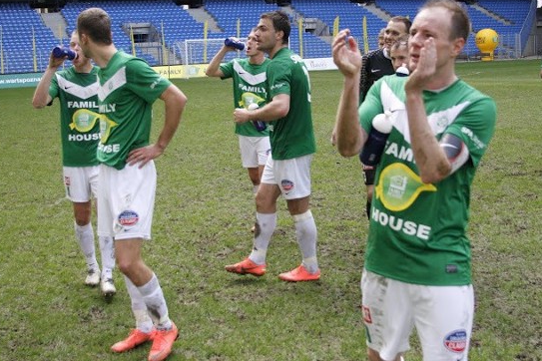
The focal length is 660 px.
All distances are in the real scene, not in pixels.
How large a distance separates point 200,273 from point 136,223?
1.90m

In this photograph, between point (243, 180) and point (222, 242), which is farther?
point (243, 180)

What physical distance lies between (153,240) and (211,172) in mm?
3837

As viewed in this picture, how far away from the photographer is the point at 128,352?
4.64 meters

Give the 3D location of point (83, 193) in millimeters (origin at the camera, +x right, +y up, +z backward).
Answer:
(-1688, -121, -5947)

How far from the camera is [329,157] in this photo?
1182 cm

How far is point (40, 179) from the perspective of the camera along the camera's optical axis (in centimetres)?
1089

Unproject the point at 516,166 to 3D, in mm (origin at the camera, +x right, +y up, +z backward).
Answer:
(3950, 233, -10436)

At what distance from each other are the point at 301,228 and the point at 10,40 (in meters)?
37.7

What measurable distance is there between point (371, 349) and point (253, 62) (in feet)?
16.3

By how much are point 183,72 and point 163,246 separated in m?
29.7

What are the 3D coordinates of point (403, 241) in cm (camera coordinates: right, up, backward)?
(58, -27, -286)

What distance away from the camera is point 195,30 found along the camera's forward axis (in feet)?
144

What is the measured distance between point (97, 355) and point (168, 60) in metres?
36.0

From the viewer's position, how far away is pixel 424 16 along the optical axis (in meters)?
2.71

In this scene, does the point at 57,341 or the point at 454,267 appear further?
the point at 57,341

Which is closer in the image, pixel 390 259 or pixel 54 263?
pixel 390 259

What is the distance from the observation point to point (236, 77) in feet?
25.1

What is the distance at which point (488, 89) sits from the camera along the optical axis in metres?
23.1

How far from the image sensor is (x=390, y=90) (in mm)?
2989

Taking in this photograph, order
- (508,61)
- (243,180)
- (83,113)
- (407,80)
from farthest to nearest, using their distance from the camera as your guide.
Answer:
1. (508,61)
2. (243,180)
3. (83,113)
4. (407,80)

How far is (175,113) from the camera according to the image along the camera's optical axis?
4.48 metres

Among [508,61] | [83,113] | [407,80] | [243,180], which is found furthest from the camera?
[508,61]
